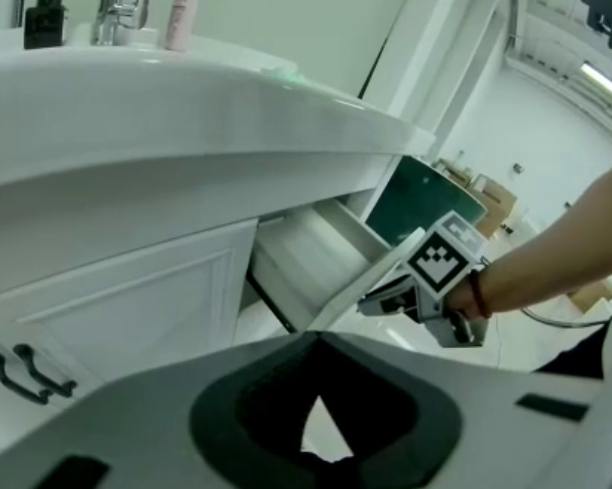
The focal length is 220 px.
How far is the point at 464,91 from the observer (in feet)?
5.745

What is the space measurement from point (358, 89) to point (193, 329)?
123.8 cm

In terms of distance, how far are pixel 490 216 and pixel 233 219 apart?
8.844 feet

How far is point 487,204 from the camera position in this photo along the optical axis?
193.4cm

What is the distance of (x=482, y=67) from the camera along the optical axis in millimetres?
1527

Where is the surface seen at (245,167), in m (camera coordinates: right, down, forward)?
(-0.052, -0.066, 0.182)

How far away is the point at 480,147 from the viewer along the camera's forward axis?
105.81 inches

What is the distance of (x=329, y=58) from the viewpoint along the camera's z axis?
0.737m

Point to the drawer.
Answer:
(320, 248)

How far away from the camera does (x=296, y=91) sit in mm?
129

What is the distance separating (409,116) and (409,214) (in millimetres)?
1180

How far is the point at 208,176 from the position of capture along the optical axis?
0.162m

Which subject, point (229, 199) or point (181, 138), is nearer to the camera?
point (181, 138)

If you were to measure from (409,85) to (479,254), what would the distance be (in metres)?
1.183

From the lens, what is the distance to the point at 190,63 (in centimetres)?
8.0

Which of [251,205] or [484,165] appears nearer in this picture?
[251,205]

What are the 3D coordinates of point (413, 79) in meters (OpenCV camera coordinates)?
(0.570, -0.872, 0.929)

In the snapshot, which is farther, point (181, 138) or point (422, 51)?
point (422, 51)
